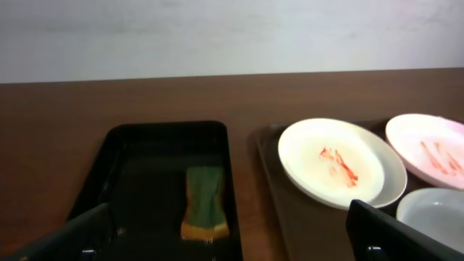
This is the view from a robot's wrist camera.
### Q: how far are the fingertips from the brown tray @ x=316, y=240, in cm? Roughly is fine. Use a full sentence.
The brown tray @ x=316, y=240 sits 24 centimeters from the gripper's fingertips.

### Need the left-right offset of the black tray @ x=148, y=152 wrt the fingertips. In cm, please. Roughly is fine. Use a full sentence.
The left/right gap between the gripper fingers and the black tray @ x=148, y=152 measures 14 centimeters left.

### Along the approach direction, how far is the black tray @ x=148, y=152 past the fingertips, in cm? Roughly is fine. Use a full sentence.
The gripper's remaining advance to be level with the black tray @ x=148, y=152 is 26 centimeters.

